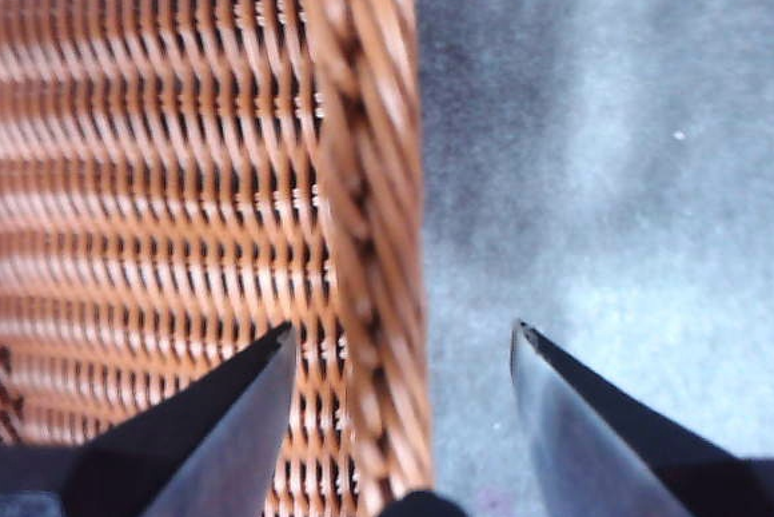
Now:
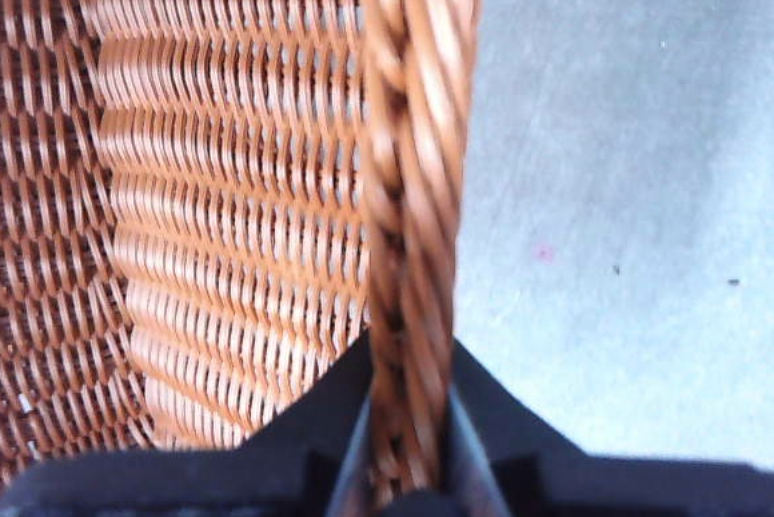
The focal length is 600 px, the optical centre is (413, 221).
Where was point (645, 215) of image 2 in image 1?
hidden
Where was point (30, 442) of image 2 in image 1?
out of view
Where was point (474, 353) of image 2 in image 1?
out of view
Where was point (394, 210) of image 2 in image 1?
moved
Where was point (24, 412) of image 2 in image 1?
out of view
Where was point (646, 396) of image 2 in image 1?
out of view
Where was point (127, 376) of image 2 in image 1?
out of view
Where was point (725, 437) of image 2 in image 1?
out of view
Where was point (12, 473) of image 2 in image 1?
out of view
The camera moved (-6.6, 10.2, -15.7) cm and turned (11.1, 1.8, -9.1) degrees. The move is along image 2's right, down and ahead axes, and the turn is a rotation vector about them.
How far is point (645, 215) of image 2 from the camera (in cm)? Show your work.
In image 1: hidden, so can't triangulate
Depth by eye ≈ 30.5 cm
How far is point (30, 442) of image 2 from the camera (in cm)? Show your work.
In image 1: out of view, so can't triangulate
Depth by eye ≈ 23.5 cm
